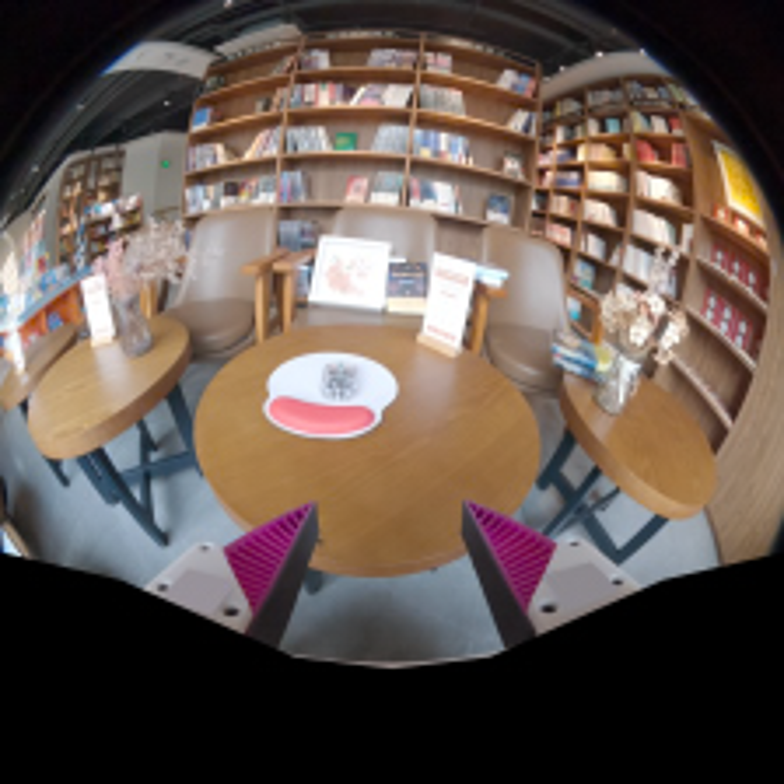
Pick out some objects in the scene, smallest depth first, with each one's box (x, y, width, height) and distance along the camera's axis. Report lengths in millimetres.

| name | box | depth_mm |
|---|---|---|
| red sausage | [270, 396, 104, 38] | 446 |
| glass vase | [595, 350, 49, 66] | 541 |
| white plate | [262, 354, 137, 87] | 563 |
| white sign stand | [416, 252, 60, 105] | 659 |
| framed picture | [308, 234, 84, 78] | 1160 |
| brown leather chair | [164, 210, 112, 150] | 1162 |
| brown leather chair | [483, 228, 84, 168] | 1247 |
| stack of books | [371, 126, 39, 28] | 1518 |
| stack of books | [413, 130, 59, 34] | 1523 |
| stack of books | [276, 172, 32, 31] | 1726 |
| stack of books | [371, 172, 31, 34] | 1750 |
| stack of books | [410, 178, 52, 36] | 1762 |

